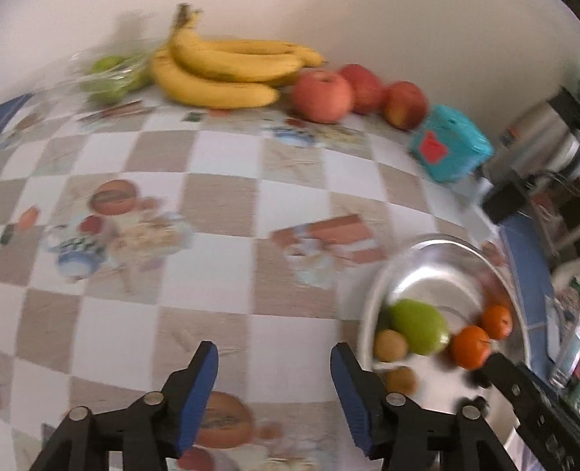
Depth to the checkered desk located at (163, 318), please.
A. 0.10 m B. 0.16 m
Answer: B.
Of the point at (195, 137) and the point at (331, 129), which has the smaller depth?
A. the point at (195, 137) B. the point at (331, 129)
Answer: A.
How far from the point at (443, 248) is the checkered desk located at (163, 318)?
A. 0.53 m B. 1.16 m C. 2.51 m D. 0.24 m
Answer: D.
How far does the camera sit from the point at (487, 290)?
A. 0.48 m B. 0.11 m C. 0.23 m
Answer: C.
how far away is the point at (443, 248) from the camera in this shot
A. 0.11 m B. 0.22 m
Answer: B.
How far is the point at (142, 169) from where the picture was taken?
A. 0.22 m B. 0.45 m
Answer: A.
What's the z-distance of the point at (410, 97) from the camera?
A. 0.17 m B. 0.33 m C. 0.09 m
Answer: B.
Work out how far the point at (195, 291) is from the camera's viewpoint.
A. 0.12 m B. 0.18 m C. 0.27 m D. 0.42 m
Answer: B.
